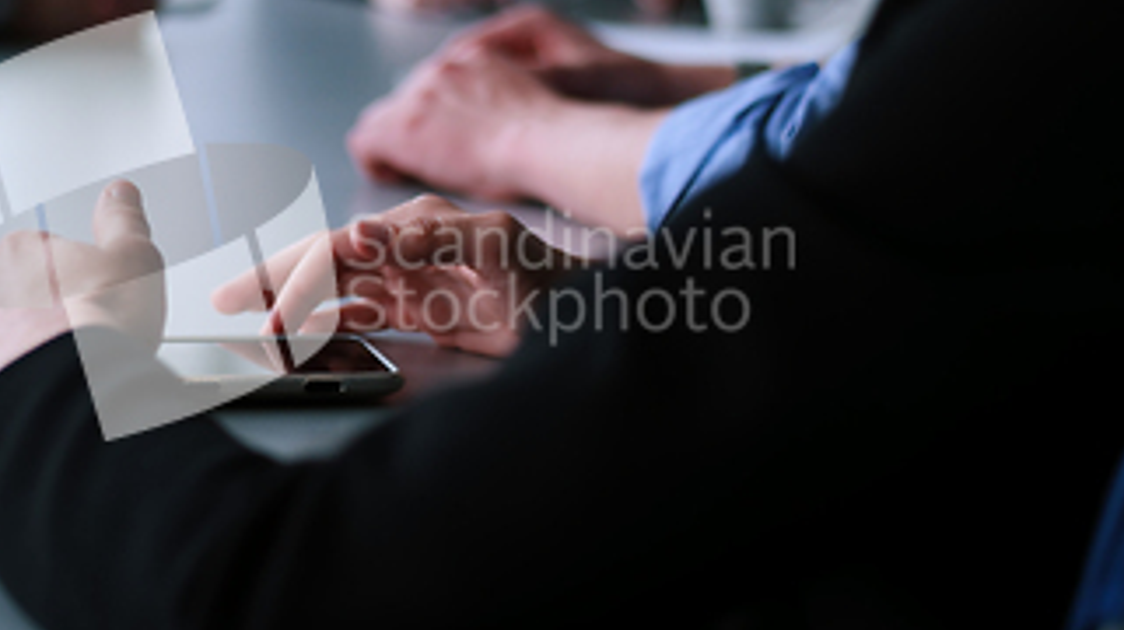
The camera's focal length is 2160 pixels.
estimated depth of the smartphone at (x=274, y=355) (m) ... 0.883
